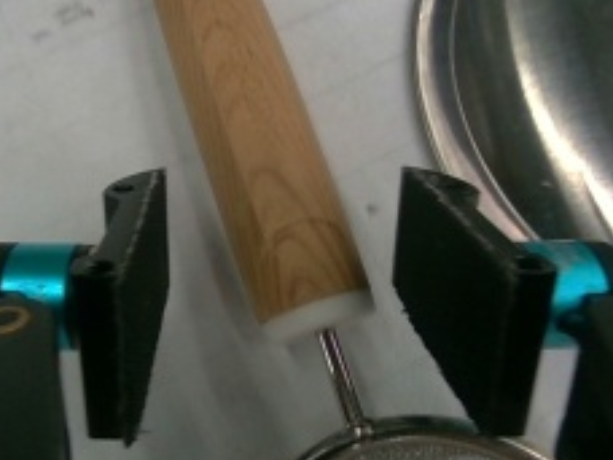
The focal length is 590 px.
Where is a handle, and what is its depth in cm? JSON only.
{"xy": [272, 184], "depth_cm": 10.2}
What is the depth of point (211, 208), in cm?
12.2
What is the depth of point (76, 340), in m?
0.071
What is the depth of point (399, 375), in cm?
11.0
